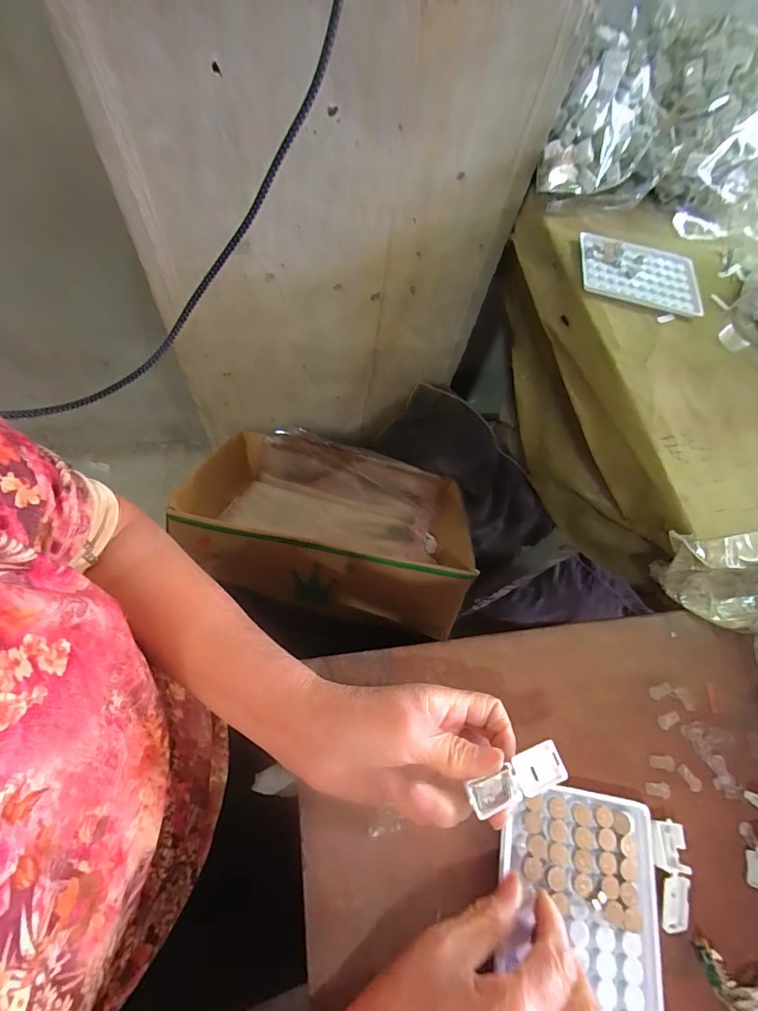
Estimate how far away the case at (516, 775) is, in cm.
23.1
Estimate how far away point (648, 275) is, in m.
0.463
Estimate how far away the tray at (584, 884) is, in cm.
24.9
